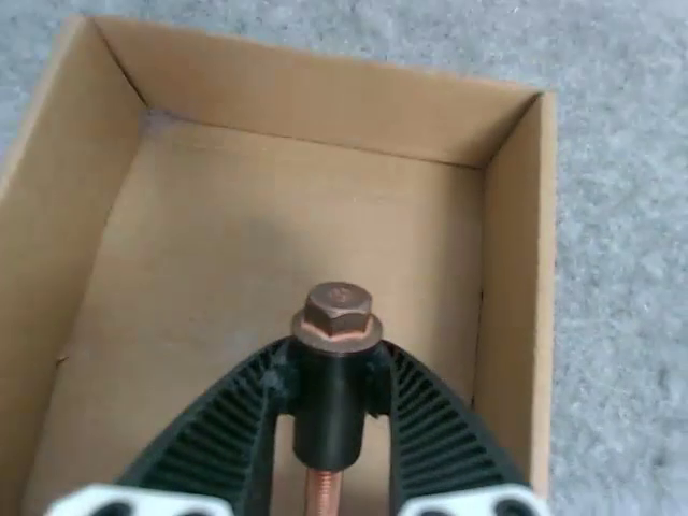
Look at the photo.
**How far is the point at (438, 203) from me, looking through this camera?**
195 millimeters

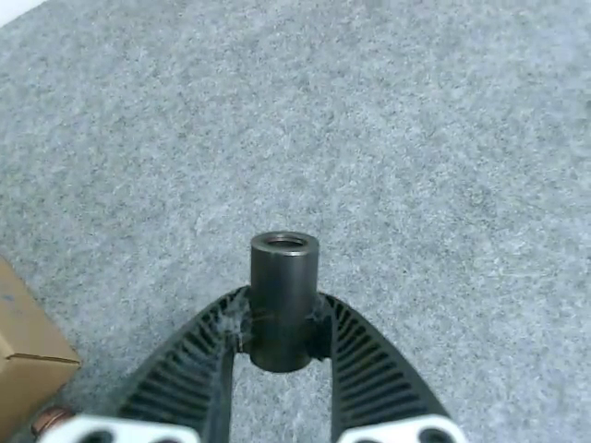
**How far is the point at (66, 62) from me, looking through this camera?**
327 millimeters

